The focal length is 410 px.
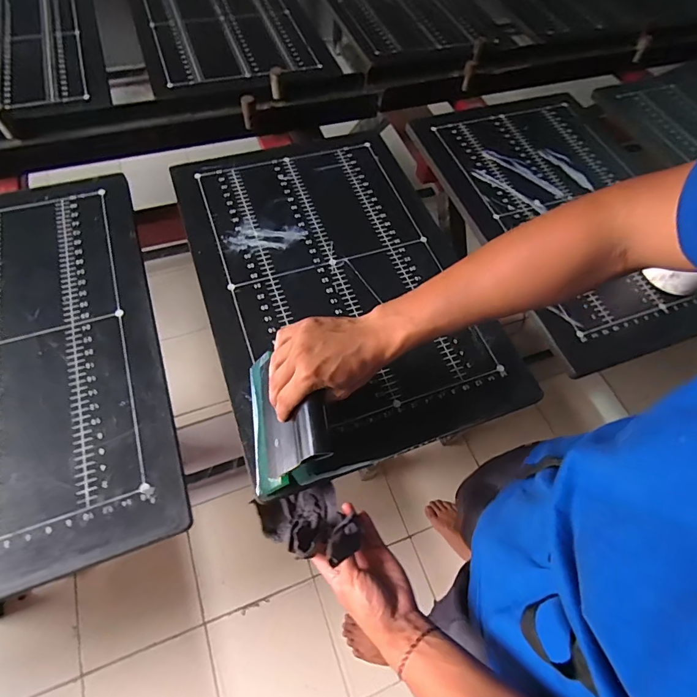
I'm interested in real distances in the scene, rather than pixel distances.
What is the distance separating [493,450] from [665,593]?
1.274 meters

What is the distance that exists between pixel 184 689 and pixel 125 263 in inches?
43.90

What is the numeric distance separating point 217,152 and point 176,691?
1.311m

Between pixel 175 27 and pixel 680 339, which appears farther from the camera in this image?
pixel 175 27

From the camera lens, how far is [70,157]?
2.502ft

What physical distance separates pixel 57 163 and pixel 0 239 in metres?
0.209

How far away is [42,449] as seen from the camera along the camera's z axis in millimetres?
486

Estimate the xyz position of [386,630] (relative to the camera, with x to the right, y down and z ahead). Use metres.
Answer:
(0.039, 0.285, 0.420)

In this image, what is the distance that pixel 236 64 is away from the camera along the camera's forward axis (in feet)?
3.060

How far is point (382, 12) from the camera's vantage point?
1085mm

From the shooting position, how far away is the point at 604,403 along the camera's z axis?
1.454m

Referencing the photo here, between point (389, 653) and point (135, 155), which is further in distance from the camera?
point (135, 155)

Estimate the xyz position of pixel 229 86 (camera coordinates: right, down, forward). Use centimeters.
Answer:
(-24.8, -54.6, 86.6)

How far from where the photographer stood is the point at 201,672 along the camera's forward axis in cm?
109.2

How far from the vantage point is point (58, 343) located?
555mm

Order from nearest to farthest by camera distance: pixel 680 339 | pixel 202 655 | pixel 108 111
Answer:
1. pixel 680 339
2. pixel 108 111
3. pixel 202 655

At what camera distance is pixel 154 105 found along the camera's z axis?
2.651 feet

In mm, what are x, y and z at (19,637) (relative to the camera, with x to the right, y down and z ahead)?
(-847, 744, 1067)

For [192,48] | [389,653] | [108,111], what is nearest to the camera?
[389,653]

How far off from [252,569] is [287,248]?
998 millimetres

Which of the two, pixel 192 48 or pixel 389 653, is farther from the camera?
pixel 192 48

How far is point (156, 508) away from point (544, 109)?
1058 mm

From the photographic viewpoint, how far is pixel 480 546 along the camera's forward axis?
470 mm
